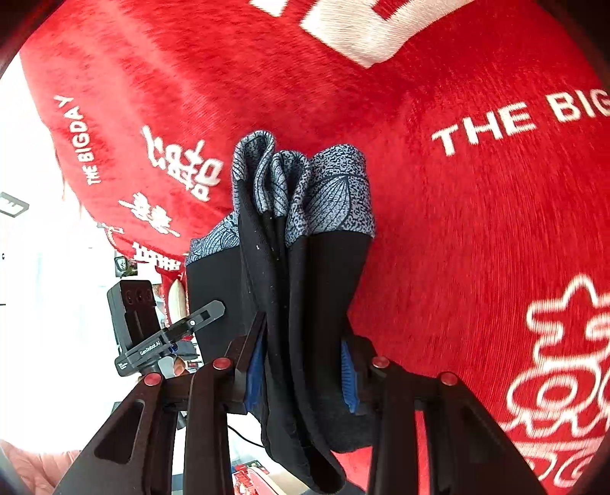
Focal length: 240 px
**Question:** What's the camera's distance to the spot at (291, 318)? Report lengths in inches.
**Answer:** 4

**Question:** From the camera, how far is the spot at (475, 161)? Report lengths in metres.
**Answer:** 0.12

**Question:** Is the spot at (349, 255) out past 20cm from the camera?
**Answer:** No.

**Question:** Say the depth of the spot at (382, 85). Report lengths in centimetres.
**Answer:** 14

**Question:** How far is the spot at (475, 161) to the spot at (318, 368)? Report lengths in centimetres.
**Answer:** 17

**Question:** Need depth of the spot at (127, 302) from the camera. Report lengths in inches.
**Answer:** 9

